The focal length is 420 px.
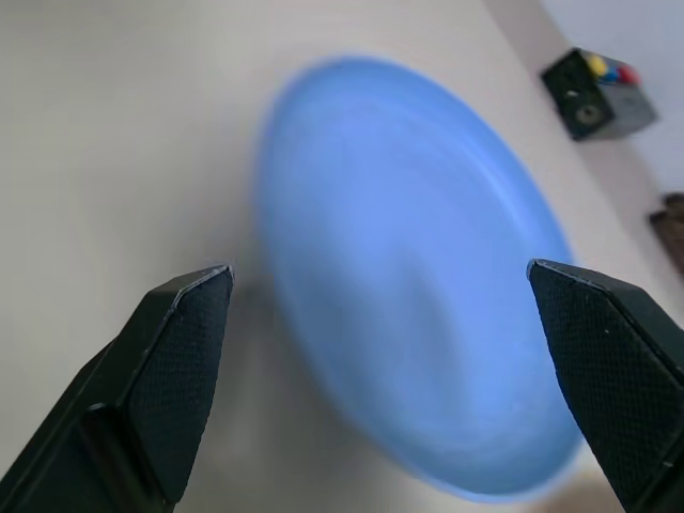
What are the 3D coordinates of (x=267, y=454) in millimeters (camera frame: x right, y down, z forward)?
(-19, 53, 112)

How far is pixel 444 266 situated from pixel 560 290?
0.383ft

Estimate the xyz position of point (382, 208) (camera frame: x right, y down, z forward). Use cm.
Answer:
(2.1, -2.1, 19.5)

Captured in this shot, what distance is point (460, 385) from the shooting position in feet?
0.58

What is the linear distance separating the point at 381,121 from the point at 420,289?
0.300 feet

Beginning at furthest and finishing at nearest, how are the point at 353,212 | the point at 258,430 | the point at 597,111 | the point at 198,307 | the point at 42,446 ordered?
the point at 597,111 > the point at 353,212 > the point at 258,430 > the point at 198,307 > the point at 42,446

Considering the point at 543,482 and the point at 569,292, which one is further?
the point at 543,482

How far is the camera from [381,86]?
0.718ft

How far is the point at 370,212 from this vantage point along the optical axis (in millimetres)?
189

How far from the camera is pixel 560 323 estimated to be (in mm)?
88

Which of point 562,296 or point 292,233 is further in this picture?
point 292,233

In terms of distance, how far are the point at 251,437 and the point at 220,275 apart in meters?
0.05

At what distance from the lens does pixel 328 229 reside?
0.17 metres

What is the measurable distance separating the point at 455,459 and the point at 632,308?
0.325 ft

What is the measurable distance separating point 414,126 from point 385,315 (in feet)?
0.40

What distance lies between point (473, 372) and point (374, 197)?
0.09m

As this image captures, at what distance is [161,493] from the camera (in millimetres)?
65

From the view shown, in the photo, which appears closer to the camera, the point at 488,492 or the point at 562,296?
the point at 562,296

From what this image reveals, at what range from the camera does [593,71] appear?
376mm

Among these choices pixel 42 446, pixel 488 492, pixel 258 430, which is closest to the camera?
pixel 42 446

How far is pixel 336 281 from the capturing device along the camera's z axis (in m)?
0.16

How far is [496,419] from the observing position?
0.565ft

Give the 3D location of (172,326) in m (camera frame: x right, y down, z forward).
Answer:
(-0.027, 0.011, 0.068)
